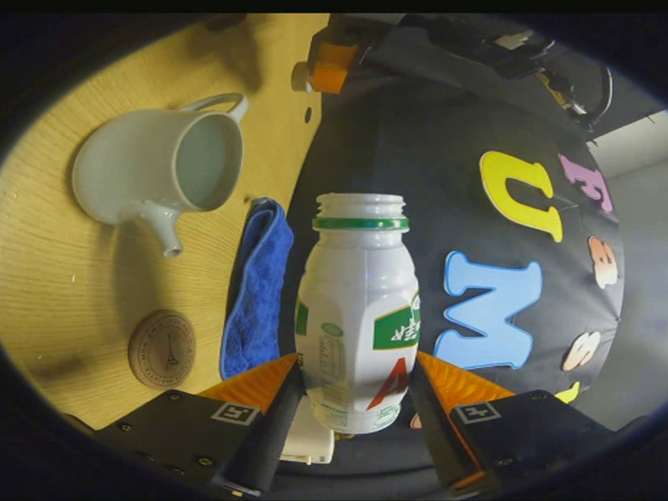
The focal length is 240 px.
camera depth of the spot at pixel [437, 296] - 49 centimeters
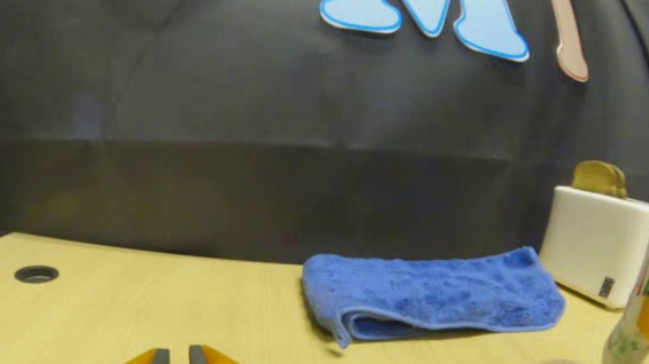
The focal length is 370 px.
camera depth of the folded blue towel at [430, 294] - 38 centimeters
